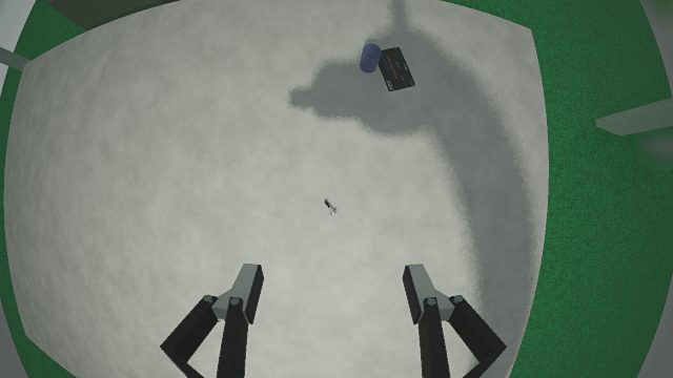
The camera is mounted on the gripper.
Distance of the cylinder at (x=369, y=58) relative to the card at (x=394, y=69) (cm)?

About 7.7cm

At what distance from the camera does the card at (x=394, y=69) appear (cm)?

About 44.6cm

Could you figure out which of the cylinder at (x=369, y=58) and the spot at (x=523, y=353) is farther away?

The spot at (x=523, y=353)

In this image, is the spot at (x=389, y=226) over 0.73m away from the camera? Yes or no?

No

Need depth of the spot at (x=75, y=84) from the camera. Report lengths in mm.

About 443mm

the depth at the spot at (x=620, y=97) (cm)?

About 126.2cm

